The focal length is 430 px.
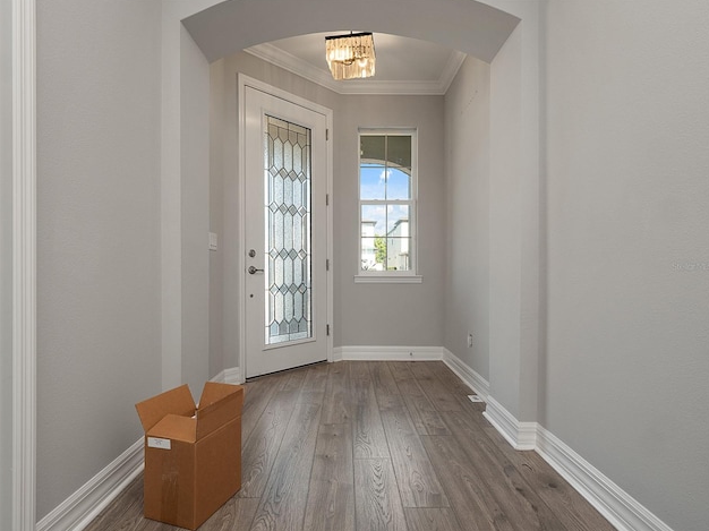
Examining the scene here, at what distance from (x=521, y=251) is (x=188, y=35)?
1985 millimetres

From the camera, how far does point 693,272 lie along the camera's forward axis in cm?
119

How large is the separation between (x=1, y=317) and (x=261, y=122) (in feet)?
8.90

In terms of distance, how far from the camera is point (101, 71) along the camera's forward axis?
1587 mm

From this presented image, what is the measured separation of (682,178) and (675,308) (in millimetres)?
373

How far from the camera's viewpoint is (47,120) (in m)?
1.31

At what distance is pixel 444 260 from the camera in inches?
166

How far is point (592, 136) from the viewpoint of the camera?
168 centimetres

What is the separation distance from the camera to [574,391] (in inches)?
70.6

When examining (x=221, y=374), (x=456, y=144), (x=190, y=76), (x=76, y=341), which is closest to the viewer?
(x=76, y=341)

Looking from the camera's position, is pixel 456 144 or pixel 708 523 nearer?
pixel 708 523

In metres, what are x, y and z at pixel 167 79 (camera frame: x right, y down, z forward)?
(-0.90, -0.90, 2.08)

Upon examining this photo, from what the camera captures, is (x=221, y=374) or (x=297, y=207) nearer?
(x=221, y=374)

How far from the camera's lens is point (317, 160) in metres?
3.96

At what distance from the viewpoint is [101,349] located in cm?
157

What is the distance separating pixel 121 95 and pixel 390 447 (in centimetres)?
196

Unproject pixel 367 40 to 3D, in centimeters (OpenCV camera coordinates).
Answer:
(9, -159, 305)

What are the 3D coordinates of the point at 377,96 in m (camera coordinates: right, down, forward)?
(0.23, -1.65, 4.22)

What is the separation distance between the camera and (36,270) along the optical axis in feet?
4.12

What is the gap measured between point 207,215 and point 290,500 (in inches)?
60.0

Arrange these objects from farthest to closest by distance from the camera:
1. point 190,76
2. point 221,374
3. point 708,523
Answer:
point 221,374 → point 190,76 → point 708,523

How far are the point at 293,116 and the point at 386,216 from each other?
1299 millimetres

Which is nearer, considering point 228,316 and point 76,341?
point 76,341
